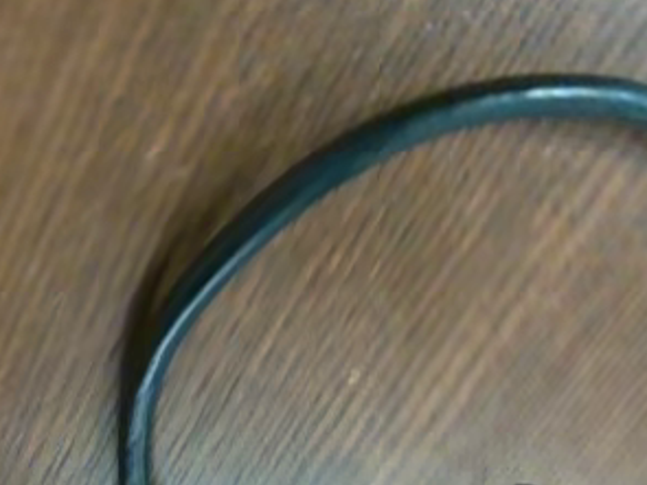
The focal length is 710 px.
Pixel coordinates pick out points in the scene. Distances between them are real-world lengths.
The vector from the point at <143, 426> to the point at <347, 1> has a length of 6.9 cm.
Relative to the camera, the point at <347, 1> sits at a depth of 9.5 cm.
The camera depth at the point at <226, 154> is 9.8 cm.
